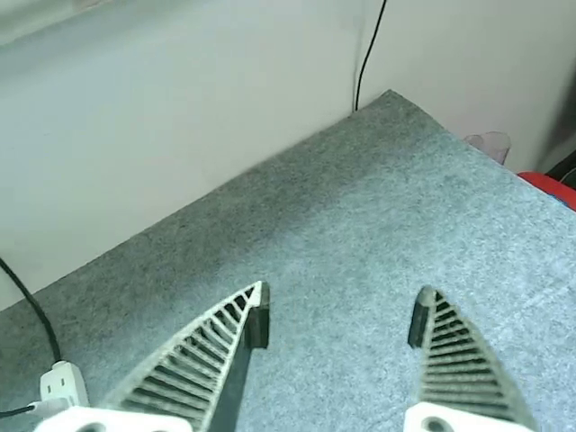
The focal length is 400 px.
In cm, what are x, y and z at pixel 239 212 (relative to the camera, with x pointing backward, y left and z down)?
(-44.8, 6.5, -0.4)

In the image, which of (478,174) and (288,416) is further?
(478,174)

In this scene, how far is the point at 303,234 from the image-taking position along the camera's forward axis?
16.67 inches

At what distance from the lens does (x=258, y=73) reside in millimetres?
414

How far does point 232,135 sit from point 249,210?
0.084m

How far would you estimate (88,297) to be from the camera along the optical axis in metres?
0.412

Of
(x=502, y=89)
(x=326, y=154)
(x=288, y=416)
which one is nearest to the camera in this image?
(x=288, y=416)

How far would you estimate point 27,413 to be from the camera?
0.354 m

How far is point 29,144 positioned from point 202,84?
153 millimetres

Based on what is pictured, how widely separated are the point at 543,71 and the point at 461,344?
86.2cm

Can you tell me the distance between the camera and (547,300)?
0.356 metres

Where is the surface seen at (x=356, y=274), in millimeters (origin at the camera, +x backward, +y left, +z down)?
(-392, -56, 56)

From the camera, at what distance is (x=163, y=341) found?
0.377m

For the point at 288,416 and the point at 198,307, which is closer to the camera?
the point at 288,416

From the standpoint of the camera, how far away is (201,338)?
99 millimetres

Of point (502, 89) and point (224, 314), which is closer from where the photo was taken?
point (224, 314)

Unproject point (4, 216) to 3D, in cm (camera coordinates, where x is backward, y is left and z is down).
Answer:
(-35.5, 25.7, 0.0)

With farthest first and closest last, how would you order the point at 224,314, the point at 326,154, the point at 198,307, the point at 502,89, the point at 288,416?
the point at 502,89 > the point at 326,154 > the point at 198,307 > the point at 288,416 > the point at 224,314

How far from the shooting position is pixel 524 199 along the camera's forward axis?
0.415 m

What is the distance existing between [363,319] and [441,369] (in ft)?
0.933

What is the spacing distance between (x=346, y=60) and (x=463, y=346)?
434 millimetres

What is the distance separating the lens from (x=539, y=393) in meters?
0.317

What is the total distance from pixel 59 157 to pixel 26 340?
18.5cm
